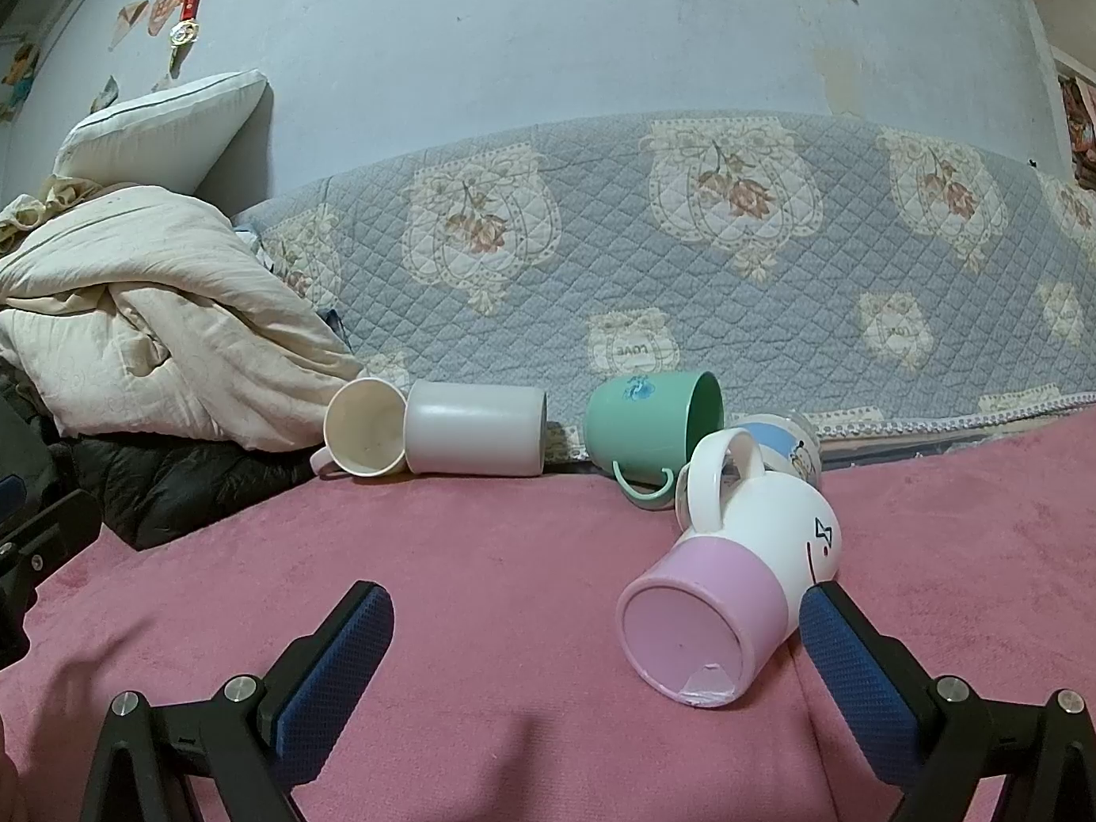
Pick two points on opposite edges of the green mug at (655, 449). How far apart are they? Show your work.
Physical size: about 9.8 cm
Edges: (650, 373), (659, 506)
Size in pixels = sqrt((659 - 650)^2 + (506 - 373)^2) = 133 px
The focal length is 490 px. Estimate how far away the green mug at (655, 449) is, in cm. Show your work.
Distance from the camera = focal length * physical size / size in pixels = 490 * 9.8 / 133 = 36.1 cm
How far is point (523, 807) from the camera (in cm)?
13.6
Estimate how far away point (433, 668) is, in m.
0.198
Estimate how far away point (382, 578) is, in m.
0.254
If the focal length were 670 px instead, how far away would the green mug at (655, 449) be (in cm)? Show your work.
Distance from the camera = focal length * physical size / size in pixels = 670 * 9.8 / 133 = 49.4 cm
